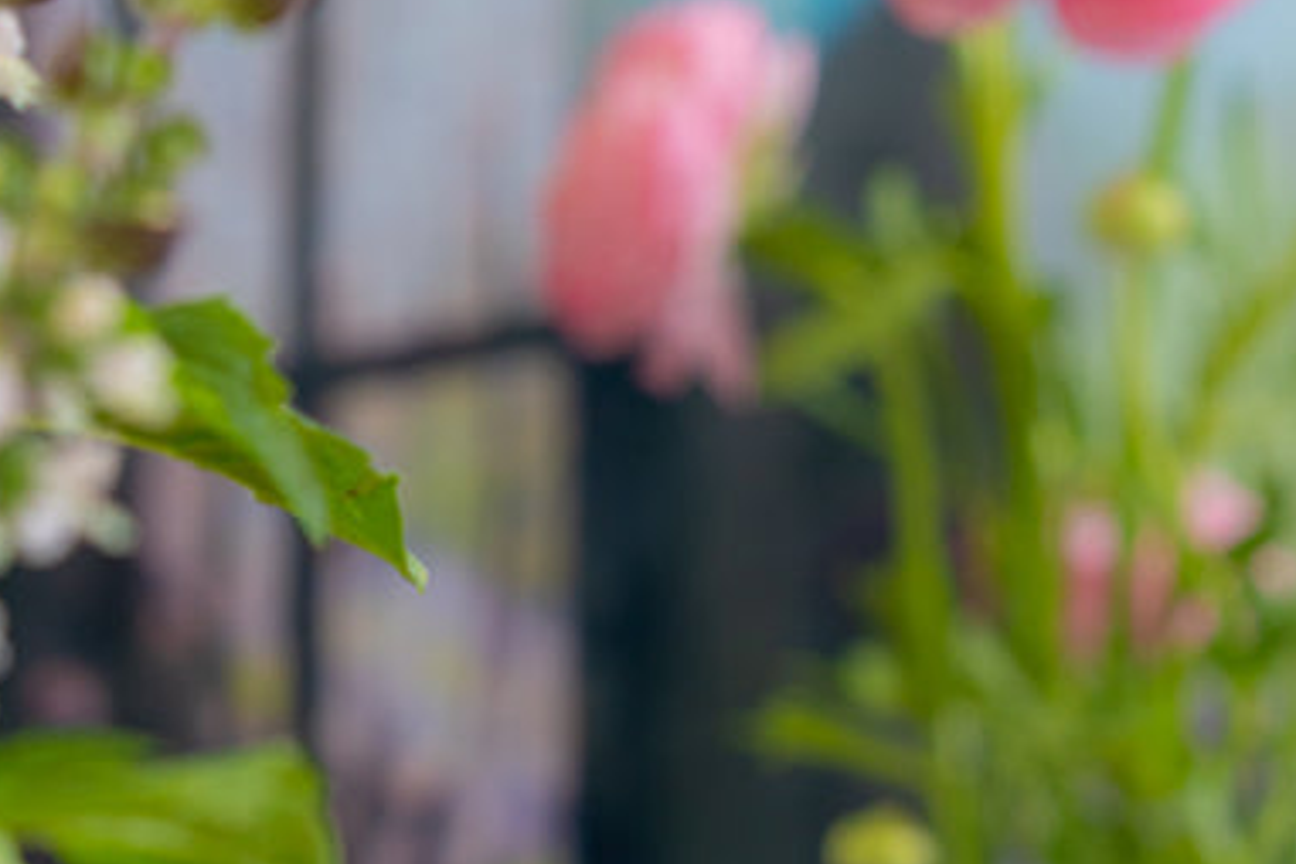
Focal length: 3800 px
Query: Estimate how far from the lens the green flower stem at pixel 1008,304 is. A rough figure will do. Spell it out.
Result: Twenty-one inches.
